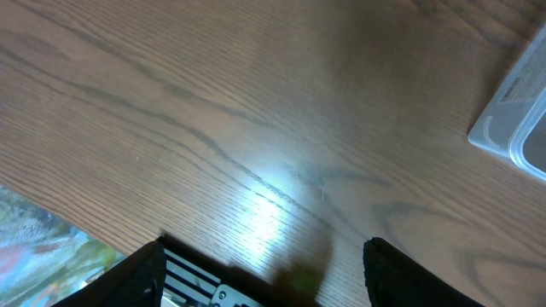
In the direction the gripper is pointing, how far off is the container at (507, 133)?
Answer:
approx. 143 mm
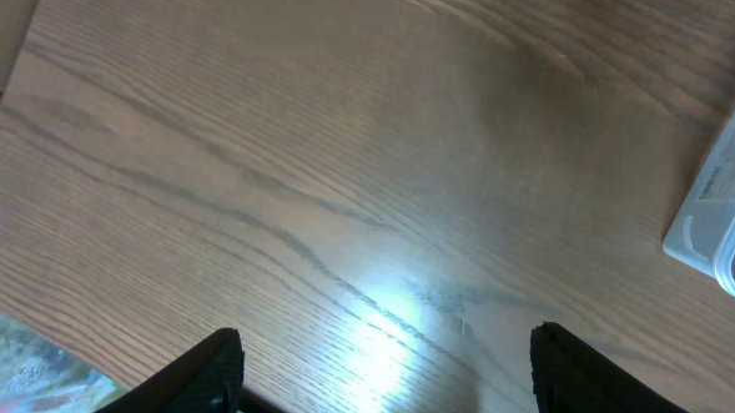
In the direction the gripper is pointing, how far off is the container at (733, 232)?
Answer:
approx. 126 mm
